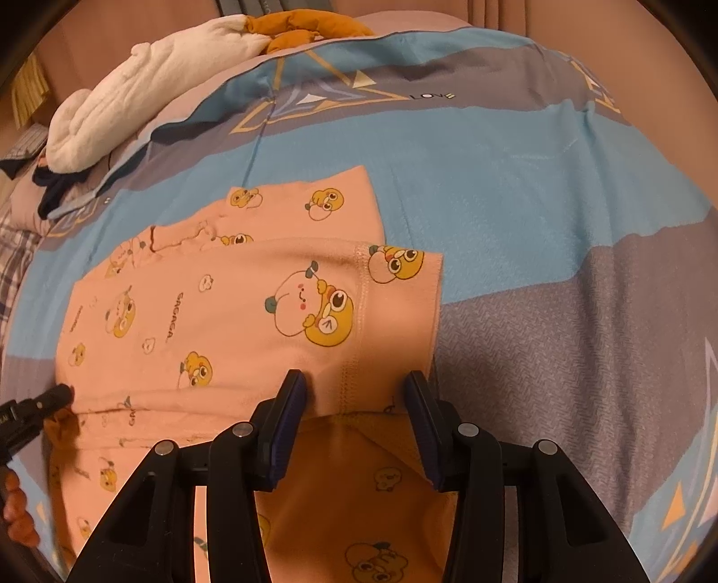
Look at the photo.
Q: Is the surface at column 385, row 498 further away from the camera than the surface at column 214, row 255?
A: nope
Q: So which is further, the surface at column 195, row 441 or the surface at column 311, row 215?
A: the surface at column 311, row 215
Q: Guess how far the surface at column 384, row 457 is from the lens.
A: 10.4 centimetres
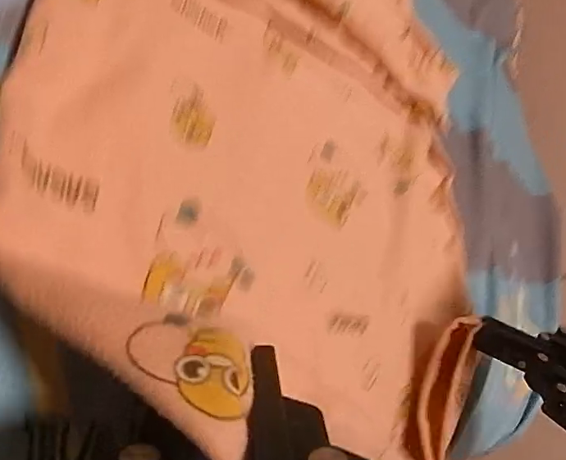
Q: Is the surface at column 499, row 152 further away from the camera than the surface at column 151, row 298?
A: yep
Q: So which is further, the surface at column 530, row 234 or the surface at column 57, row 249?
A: the surface at column 530, row 234
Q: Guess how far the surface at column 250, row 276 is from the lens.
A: 19.3 centimetres
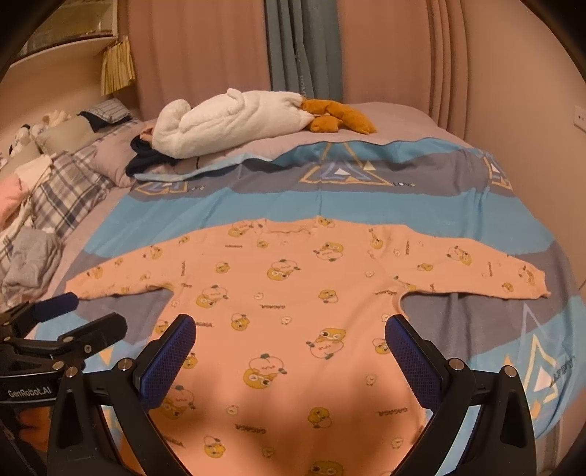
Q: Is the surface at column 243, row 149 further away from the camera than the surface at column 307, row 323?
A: yep
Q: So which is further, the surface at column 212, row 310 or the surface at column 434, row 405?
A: the surface at column 212, row 310
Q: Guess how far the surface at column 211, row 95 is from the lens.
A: 114.5 centimetres
